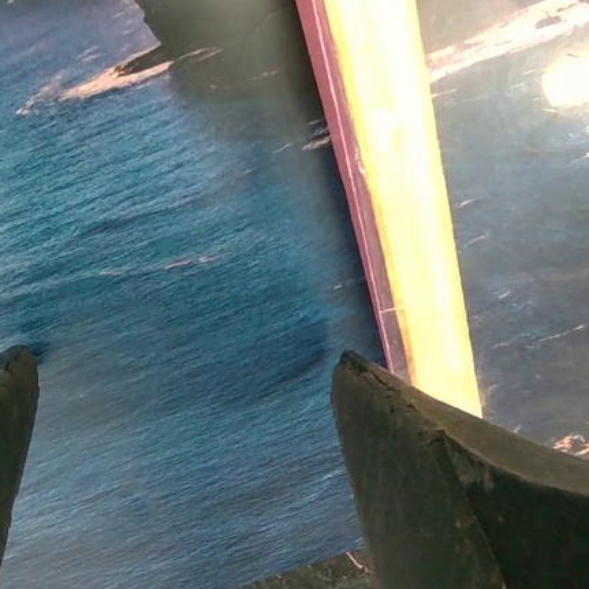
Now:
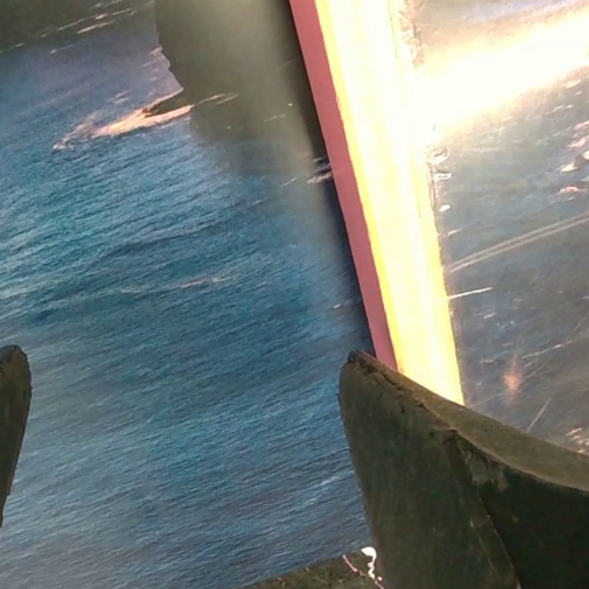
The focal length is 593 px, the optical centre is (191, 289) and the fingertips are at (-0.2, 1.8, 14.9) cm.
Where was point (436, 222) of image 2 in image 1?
[448, 191]
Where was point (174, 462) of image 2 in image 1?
[163, 458]
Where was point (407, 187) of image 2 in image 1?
[416, 152]
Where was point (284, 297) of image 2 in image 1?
[279, 277]
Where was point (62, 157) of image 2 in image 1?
[26, 124]
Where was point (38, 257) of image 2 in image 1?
[6, 237]
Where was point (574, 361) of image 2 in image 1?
out of view
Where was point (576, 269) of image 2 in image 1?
out of view
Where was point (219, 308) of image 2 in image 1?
[208, 290]
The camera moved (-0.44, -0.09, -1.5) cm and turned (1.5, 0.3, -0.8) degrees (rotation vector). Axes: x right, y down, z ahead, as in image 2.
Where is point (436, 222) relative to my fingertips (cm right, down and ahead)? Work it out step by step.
Match in image 1: (448, 191)
Lens distortion: small
Without the rotation = (448, 191) rotated by (-1.5, -0.3, 0.8) degrees = (445, 211)
Disparity in y = 211 − 222 = -11 px
Pixels from centre = 211 − 289 = -78 px
Depth = (focal length × move down − pixels from centre × move ahead) ÷ disparity = (593 × (-0.09) − (-78) × (-1.5)) ÷ (-11) = (-53.37 − 117) ÷ (-11) = -170.37 ÷ (-11) = 15.5 cm
Right of the camera = (x − centre x) × depth ÷ focal length = (436 − 191) × 15.5 ÷ 593 = 6.4 cm
Down from the camera = (y − centre y) × depth ÷ focal length = (222 − 289) × 15.5 ÷ 593 = -1.8 cm
From the fingertips = (right, down, depth) − fingertips = (6.4, -1.8, 15.5) − (-0.2, 1.8, 14.9) = (6.6, -3.6, 0.6) cm
Between the fingers? no
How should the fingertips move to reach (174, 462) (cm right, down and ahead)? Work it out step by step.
Match in image 1: (163, 458)
Lens distortion: small
Without the rotation = (163, 458) rotated by (-1.5, -0.3, 0.8) degrees = (157, 475)
Disparity in x = 157 − 174 = -17 px
Pixels from centre = 157 − 191 = -34 px
Depth = (focal length × move right − pixels from centre × move ahead) ÷ disparity = (593 × (-0.44) − (-34) × (-1.5)) ÷ (-17) = (-260.92 − 51) ÷ (-17) = -311.92 ÷ (-17) = 18.3 cm
Right of the camera = (x − centre x) × depth ÷ focal length = (174 − 191) × 18.3 ÷ 593 = -0.5 cm
Down from the camera = (y − centre y) × depth ÷ focal length = (462 − 289) × 18.3 ÷ 593 = 5.3 cm
From the fingertips = (right, down, depth) − fingertips = (-0.5, 5.3, 18.3) − (-0.2, 1.8, 14.9) = (-0.3, 3.5, 3.4) cm
Between the fingers? no
